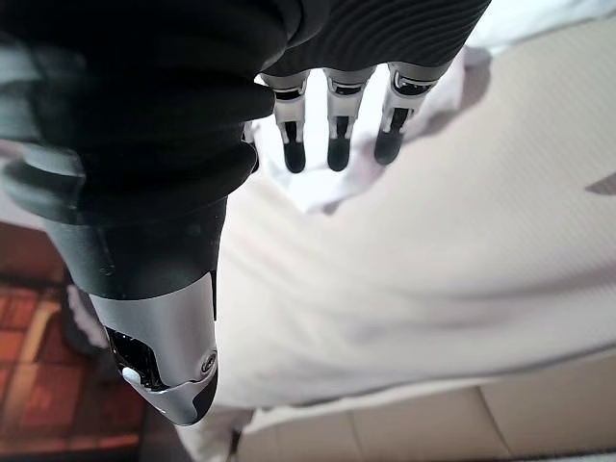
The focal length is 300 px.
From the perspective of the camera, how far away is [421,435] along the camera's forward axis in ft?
1.41

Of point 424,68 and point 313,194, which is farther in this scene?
point 313,194

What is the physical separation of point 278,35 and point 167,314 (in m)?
0.07

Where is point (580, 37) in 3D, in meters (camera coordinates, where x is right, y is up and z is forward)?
(0.192, 0.140, 0.200)

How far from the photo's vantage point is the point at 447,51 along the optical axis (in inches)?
3.64

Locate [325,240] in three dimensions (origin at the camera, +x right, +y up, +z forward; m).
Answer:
(0.036, 0.005, 0.360)

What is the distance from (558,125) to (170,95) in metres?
0.27

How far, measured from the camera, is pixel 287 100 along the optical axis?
0.13m

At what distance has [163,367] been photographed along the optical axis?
0.08 m

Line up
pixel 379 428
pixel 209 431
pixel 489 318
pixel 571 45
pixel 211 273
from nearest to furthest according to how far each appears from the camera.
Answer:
pixel 211 273
pixel 571 45
pixel 489 318
pixel 379 428
pixel 209 431

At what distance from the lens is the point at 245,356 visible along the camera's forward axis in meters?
0.50

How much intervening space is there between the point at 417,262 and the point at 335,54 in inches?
9.48

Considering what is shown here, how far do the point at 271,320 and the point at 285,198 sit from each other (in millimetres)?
175

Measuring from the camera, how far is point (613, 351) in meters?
0.29

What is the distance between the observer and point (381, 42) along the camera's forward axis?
8.7cm

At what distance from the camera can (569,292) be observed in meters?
0.26

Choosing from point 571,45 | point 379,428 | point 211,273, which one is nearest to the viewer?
point 211,273

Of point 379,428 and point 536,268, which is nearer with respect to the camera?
point 536,268

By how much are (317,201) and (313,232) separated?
3.9 centimetres

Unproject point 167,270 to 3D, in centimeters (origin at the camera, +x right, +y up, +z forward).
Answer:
(-2.9, -0.6, 6.8)

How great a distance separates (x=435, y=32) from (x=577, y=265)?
0.26m

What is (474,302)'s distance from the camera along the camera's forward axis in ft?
0.97

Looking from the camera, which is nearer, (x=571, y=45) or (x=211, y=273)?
(x=211, y=273)
